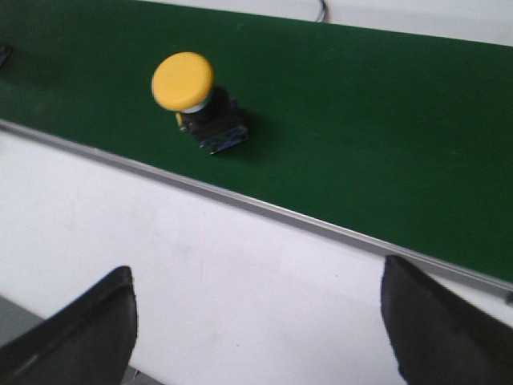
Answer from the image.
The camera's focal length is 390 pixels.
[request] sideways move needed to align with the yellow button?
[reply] Should be 41 mm left.
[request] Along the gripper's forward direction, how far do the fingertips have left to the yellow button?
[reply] Close to 124 mm.
